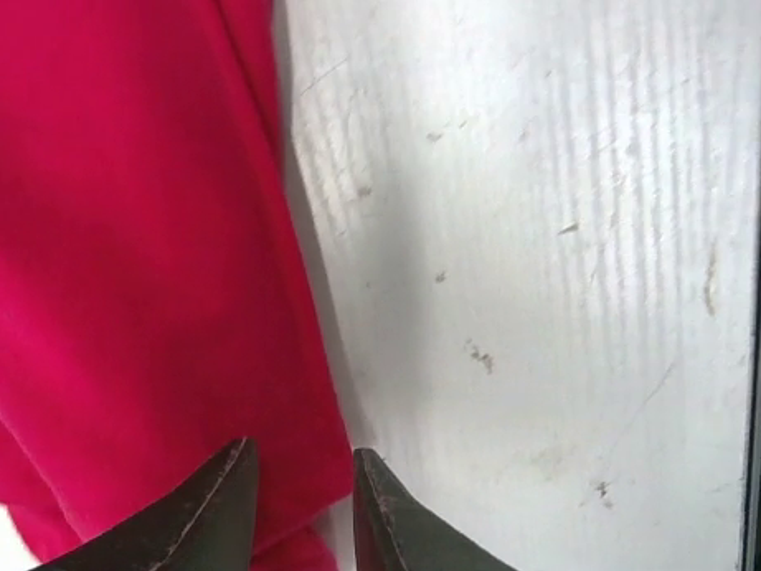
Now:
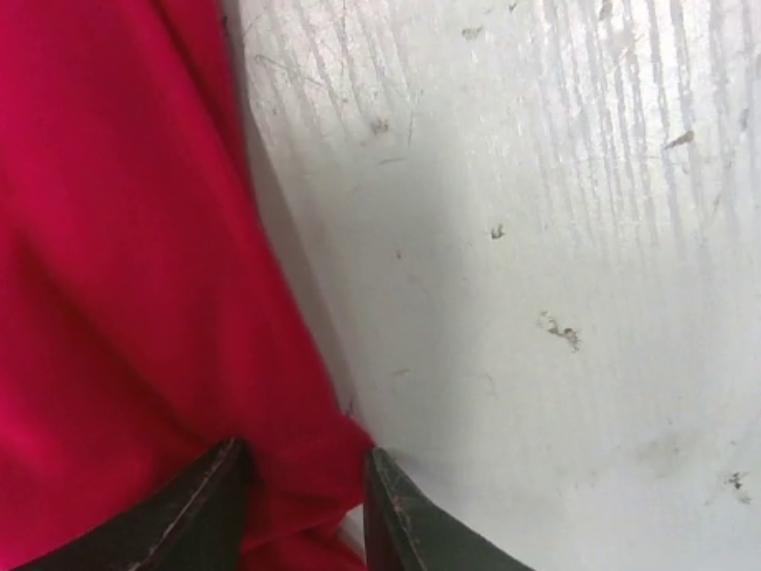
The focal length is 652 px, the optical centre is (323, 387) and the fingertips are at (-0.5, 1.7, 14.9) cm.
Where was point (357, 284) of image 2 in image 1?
[336, 303]
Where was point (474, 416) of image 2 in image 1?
[413, 416]
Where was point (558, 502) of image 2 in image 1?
[470, 494]
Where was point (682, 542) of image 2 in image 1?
[562, 536]
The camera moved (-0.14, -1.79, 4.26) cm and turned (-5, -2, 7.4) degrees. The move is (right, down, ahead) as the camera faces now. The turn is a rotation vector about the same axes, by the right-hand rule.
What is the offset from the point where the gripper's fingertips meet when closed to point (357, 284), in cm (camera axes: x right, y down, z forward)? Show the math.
Match in image 1: (336, 303)
Lens distortion: small
Corrected for the turn = (336, 303) rotated by (5, 2, -7.4) degrees = (344, 242)
Shift in y = 242 − 284 = -42 px
Pixels from centre = 242 − 387 = -145 px
Depth = (focal length × move down − pixels from centre × move ahead) ÷ shift = (652 × (-1.79) − (-145) × 4.26) ÷ (-42) = (-1167.08 − (-617.7)) ÷ (-42) = -549.38 ÷ (-42) = 13.1 cm
Right of the camera = (x − centre x) × depth ÷ focal length = (357 − 323) × 13.1 ÷ 652 = 0.7 cm
Down from the camera = (y − centre y) × depth ÷ focal length = (284 − 387) × 13.1 ÷ 652 = -2.1 cm
From the fingertips = (right, down, depth) − fingertips = (0.7, -2.1, 13.1) − (-0.5, 1.7, 14.9) = (1.2, -3.8, -1.8) cm
Would closing now pinch that exact spot? no
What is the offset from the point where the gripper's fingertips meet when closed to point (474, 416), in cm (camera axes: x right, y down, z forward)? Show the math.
Match in image 1: (413, 416)
Lens distortion: small
Corrected for the turn = (413, 416) rotated by (5, 2, -7.4) degrees = (436, 346)
Shift in y = 346 − 416 = -70 px
Pixels from centre = 346 − 387 = -41 px
Depth = (focal length × move down − pixels from centre × move ahead) ÷ shift = (652 × (-1.79) − (-41) × 4.26) ÷ (-70) = (-1167.08 − (-174.66)) ÷ (-70) = -992.42 ÷ (-70) = 14.2 cm
Right of the camera = (x − centre x) × depth ÷ focal length = (474 − 323) × 14.2 ÷ 652 = 3.3 cm
Down from the camera = (y − centre y) × depth ÷ focal length = (416 − 387) × 14.2 ÷ 652 = 0.6 cm
From the fingertips = (right, down, depth) − fingertips = (3.3, 0.6, 14.2) − (-0.5, 1.7, 14.9) = (3.8, -1.1, -0.7) cm
Would closing now pinch that exact spot? maybe
